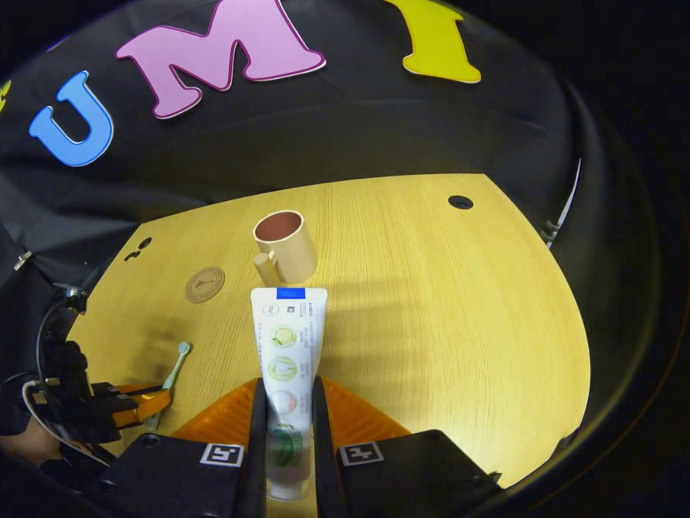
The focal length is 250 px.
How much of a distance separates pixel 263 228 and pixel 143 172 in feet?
1.45

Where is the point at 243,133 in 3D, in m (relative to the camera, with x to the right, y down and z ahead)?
(-0.196, -0.309, 0.434)

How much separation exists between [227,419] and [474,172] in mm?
709

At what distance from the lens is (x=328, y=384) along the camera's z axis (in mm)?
128

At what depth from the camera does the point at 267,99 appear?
14.57 inches

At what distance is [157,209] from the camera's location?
1.967 ft

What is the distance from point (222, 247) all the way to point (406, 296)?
1.298 feet

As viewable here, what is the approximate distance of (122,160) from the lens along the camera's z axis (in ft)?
1.28

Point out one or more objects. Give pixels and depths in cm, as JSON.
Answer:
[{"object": "toothpaste", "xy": [287, 341], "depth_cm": 11.8}, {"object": "cup", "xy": [285, 248], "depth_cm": 34.1}]

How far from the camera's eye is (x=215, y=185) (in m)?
0.56

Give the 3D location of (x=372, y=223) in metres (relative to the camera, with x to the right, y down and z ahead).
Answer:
(0.057, -0.080, 0.484)

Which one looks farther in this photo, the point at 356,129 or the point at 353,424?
the point at 356,129

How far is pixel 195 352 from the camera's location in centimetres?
30.4

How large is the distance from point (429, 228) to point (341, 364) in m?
0.31

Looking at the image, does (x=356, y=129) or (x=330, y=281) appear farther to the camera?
(x=356, y=129)

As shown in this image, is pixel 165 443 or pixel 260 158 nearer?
pixel 165 443

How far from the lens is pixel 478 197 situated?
506mm

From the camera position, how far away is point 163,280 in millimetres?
442
